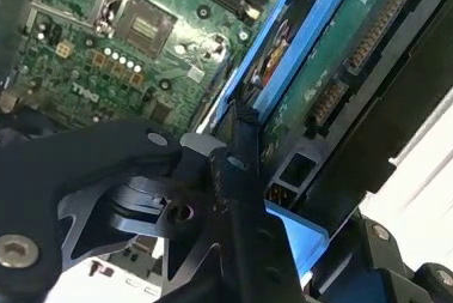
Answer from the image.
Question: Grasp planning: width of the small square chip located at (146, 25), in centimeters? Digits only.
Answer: 4

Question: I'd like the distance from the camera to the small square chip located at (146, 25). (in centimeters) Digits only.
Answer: 40

